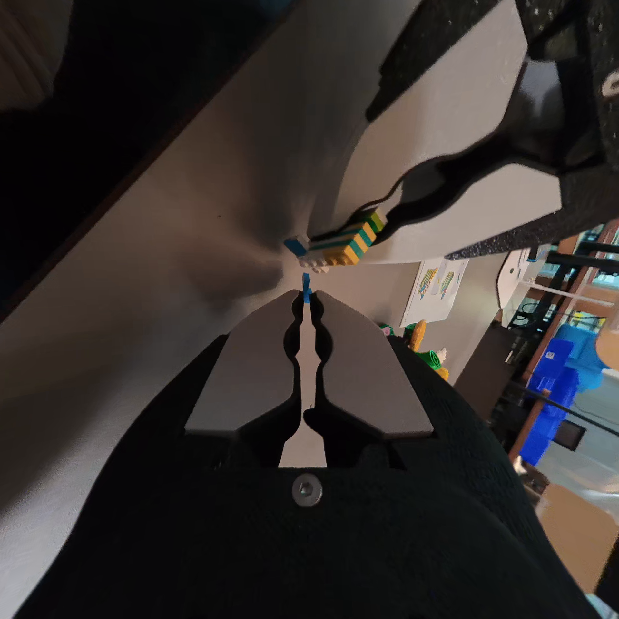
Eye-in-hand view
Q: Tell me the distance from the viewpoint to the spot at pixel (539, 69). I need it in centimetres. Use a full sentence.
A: The distance from the camera to the spot at pixel (539, 69) is 8 centimetres.
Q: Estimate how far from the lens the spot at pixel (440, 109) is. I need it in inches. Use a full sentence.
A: The camera is separated from the spot at pixel (440, 109) by 3 inches.
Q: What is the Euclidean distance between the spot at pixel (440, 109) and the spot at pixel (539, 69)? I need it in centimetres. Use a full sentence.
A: A string stretched from the spot at pixel (440, 109) to the spot at pixel (539, 69) would measure 4 centimetres.
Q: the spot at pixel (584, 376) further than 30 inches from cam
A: yes
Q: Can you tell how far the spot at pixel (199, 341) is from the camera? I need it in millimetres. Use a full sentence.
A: Looking through the camera, the spot at pixel (199, 341) is about 128 millimetres away.
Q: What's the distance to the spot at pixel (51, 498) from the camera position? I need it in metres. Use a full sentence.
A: Relative to the camera, the spot at pixel (51, 498) sits at a depth of 0.11 metres.
